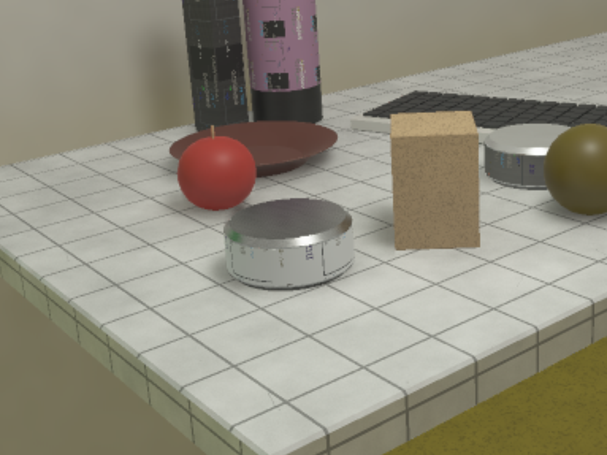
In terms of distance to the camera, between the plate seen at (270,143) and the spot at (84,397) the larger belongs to the spot at (84,397).
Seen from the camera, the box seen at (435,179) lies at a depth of 0.61 metres.
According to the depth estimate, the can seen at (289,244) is 0.57 metres from the camera.
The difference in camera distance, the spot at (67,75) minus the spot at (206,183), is 0.33 metres.
